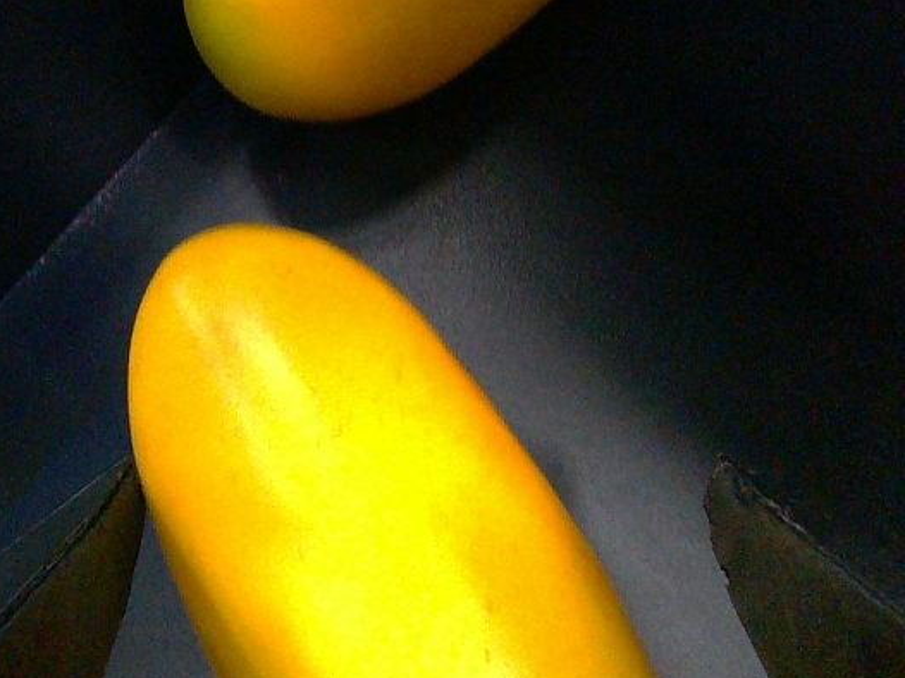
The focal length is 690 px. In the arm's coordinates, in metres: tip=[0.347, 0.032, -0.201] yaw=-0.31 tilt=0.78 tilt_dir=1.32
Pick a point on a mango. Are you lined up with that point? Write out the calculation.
Mango: pixel (357, 505)
Spot straight below the gripper: (408, 476)
Error right in the image ≈ -0.007 m
Error up in the image ≈ -0.004 m
Image right, in the arm's axes = (cos(yaw), sin(yaw)) = (cos(-0.31), sin(-0.31)) = (0.952, -0.305)
Image up, in the arm's axes = (-sin(yaw), cos(yaw)) = (0.305, 0.952)
Move = error right × image right + error up × image up = -0.007 × (0.952, -0.305) + (-0.004) × (0.305, 0.952) = (-0.008, -0.002) m
New position = tip + move = (0.347, 0.032) + (-0.008, -0.002) = (0.339, 0.030) m
Length of the move = √((-0.008)² + (-0.002)²) = 0.008 m
Lined up (within 0.02 m)? 0.008 < 0.02, so yes
